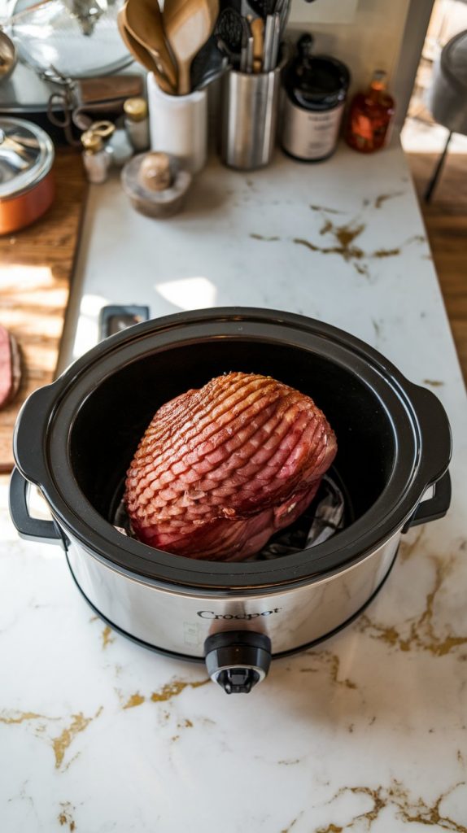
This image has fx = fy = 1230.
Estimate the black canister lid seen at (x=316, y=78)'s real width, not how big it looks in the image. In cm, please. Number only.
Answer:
10.2
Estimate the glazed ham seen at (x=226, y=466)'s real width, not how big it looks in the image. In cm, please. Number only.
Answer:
17.0
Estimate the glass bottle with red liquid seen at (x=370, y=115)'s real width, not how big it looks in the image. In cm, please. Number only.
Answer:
6.1
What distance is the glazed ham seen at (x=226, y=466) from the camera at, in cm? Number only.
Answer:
123.5
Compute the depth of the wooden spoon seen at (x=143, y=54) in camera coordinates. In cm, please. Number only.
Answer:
158.9
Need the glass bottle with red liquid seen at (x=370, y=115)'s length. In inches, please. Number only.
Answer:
4.8
